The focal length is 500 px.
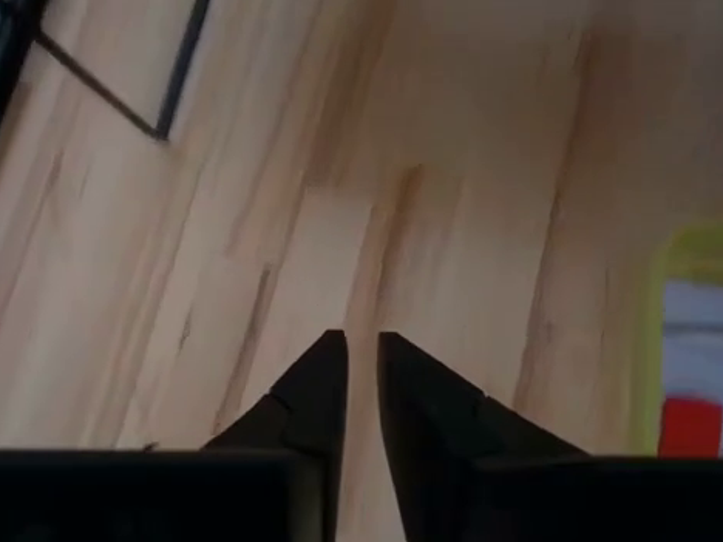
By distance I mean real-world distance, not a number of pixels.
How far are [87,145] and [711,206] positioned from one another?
37.5 cm

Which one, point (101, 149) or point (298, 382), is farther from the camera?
point (101, 149)

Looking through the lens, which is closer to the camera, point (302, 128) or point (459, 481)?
point (459, 481)

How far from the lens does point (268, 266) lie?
0.955 ft

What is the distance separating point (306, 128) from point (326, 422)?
264 mm

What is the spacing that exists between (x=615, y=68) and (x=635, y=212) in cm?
8.2

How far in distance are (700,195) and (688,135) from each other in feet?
0.108

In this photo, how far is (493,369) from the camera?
0.258m

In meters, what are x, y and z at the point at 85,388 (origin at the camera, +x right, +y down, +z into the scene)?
(-0.171, 0.073, 0.295)

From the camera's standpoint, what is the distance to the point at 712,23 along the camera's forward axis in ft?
0.910

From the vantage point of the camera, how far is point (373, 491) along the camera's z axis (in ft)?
0.838

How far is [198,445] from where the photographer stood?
0.275 m

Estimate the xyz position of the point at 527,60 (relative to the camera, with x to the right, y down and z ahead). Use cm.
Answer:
(9.3, -11.9, 29.1)

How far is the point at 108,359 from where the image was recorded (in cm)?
29.6

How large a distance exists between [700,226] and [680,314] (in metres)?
0.046

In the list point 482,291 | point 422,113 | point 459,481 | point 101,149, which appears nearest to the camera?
point 459,481

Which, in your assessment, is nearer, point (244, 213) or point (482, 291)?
point (482, 291)

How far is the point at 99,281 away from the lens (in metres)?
0.309

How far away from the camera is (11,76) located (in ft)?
1.181

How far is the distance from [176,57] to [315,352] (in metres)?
0.315

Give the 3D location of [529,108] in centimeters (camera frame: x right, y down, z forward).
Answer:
(9.2, -9.0, 28.5)

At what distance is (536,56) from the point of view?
29.1 centimetres

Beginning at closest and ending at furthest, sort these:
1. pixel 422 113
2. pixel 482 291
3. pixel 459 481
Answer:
pixel 459 481, pixel 482 291, pixel 422 113
